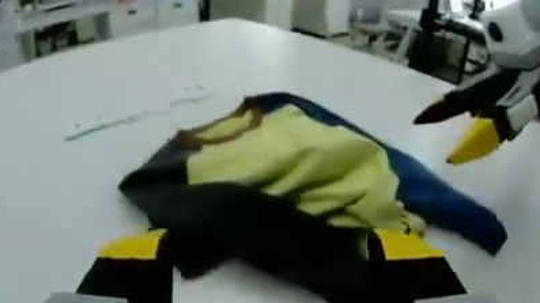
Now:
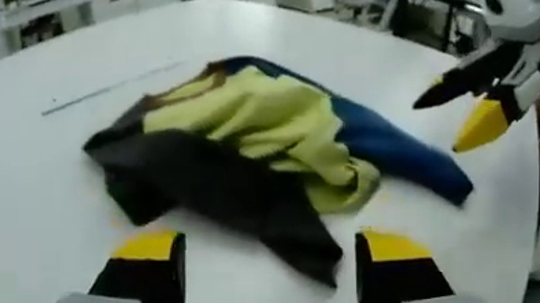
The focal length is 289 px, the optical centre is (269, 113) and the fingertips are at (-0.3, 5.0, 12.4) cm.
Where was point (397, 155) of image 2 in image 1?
[442, 207]
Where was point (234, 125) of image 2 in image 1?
[294, 179]
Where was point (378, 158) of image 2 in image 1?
[425, 209]
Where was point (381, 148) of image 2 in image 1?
[427, 200]
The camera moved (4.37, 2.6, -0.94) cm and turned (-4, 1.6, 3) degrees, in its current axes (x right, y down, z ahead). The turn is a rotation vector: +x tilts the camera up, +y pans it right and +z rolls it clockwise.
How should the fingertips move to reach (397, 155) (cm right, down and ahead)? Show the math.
Match in image 1: (442, 207)
Lens distortion: too large to triangulate
Depth ≈ 24.9 cm
Right of the camera ≈ 12.0 cm
Down from the camera ≈ 3.9 cm
Offset = (right, down, depth) - fingertips = (12.0, 3.9, 24.9) - (-0.3, 5.0, 12.4) = (12.3, -1.1, 12.5) cm
Would the fingertips close on that exact spot? no
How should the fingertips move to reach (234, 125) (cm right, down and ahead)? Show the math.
Match in image 1: (294, 179)
Lens distortion: small
Without the rotation = (294, 179) rotated by (4, -1.6, -3) degrees = (288, 157)
Shift in x = 288 - 234 = 54 px
Pixels from centre = 288 - 269 = 19 px
Depth = (focal length · move right - pixels from centre · move ahead) / shift = (289 · 4.37 - 19 · (-0.94)) / 54 = (1262.93 - (-17.86)) / 54 = 1280.79 / 54 = 23.7 cm
Right of the camera = (x - centre x) · depth / focal length = (234 - 269) · 23.7 / 289 = -2.9 cm
Down from the camera = (y - centre y) · depth / focal length = (125 - 113) · 23.7 / 289 = 1.0 cm
Offset = (right, down, depth) - fingertips = (-2.9, 1.0, 23.7) - (-0.3, 5.0, 12.4) = (-2.6, -4.0, 11.3) cm
Would the fingertips close on that exact spot? no
